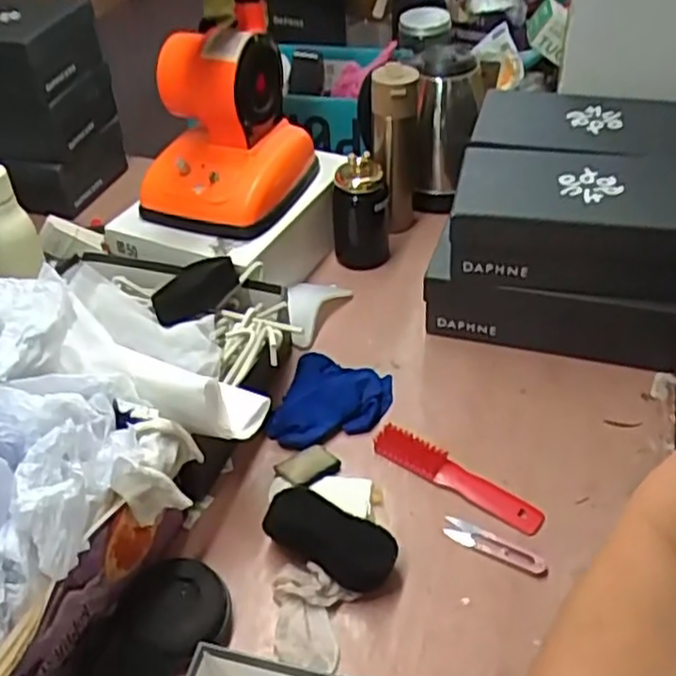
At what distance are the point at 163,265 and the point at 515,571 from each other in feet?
1.784

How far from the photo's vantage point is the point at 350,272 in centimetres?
105.9

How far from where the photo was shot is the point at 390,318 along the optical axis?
966mm

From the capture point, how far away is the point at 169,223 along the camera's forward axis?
940 millimetres

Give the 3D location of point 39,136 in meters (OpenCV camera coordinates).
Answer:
(-0.435, -0.294, 1.081)

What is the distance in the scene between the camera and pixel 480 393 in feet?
2.878

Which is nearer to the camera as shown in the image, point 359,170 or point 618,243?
point 618,243

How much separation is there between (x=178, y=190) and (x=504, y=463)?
0.517 metres

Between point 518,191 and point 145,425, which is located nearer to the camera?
point 145,425

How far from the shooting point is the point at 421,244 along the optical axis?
1.097m

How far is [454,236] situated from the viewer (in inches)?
33.35

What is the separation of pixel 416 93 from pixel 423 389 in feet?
1.447

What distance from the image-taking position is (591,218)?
838 millimetres

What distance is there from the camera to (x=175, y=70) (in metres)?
0.865

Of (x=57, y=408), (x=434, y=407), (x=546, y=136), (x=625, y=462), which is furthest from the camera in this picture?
(x=546, y=136)

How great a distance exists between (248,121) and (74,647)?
65.0cm

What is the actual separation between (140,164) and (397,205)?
0.456 m

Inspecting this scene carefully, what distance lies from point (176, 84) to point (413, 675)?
690 millimetres

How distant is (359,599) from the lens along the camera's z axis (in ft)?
2.237

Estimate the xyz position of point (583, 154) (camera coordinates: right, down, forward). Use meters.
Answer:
(0.302, -0.226, 0.915)

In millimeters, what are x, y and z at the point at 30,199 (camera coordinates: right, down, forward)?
(-492, -221, 1186)

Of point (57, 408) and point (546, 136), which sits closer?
point (57, 408)

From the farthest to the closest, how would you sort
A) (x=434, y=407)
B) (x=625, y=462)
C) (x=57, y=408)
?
(x=434, y=407) → (x=625, y=462) → (x=57, y=408)
